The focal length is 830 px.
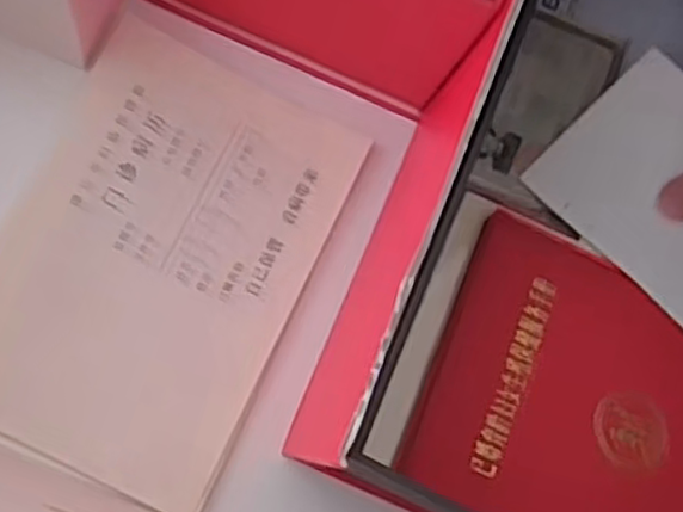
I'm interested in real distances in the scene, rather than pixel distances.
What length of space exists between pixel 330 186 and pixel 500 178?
3.08 inches

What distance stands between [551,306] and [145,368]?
17.7cm

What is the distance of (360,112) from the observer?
1.269 feet

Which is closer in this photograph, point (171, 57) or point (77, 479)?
point (77, 479)

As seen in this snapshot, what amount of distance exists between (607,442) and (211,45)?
24.6 cm

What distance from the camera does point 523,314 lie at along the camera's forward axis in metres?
0.36

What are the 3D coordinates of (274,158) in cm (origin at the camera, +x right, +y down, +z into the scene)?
(-3.1, -4.5, 37.9)

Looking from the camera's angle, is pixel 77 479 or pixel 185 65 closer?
pixel 77 479

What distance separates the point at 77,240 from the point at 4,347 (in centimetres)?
5.5

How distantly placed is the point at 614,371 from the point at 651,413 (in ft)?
0.07

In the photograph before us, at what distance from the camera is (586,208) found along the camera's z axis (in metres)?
0.38

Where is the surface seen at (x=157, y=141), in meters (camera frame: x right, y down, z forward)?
(-0.085, -0.052, 0.372)

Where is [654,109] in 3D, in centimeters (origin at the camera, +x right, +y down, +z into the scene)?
(14.1, -6.7, 38.1)

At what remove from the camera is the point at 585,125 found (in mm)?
386

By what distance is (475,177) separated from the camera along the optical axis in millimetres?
382

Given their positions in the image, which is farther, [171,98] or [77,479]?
[171,98]

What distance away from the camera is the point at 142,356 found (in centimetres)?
35.5

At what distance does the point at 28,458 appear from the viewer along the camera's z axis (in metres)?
0.33

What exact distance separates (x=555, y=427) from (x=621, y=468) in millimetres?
32

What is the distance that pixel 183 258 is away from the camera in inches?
14.39

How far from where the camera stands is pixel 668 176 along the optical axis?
1.251 ft
